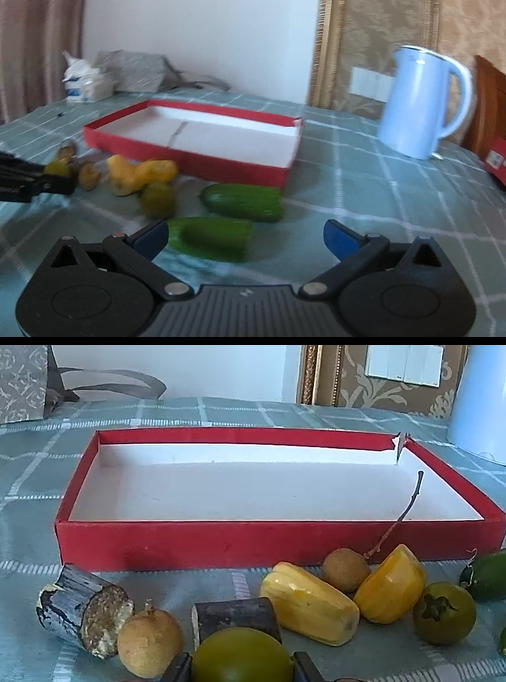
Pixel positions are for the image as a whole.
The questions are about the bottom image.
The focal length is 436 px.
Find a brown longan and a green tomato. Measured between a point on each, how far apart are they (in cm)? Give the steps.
Brown longan: pixel (150, 641), depth ≈ 17.5 cm
Green tomato: pixel (243, 673), depth ≈ 13.0 cm
Offset across the image ≈ 3.8 cm
Depth offset = 17.5 - 13.0 = 4.5 cm
Distance = √(offset across the image² + depth offset²) = √(3.8² + 4.5²) = 5.9 cm
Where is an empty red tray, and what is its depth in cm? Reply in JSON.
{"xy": [275, 540], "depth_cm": 25.0}
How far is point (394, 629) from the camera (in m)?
0.223
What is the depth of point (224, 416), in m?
0.571
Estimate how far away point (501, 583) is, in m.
0.237
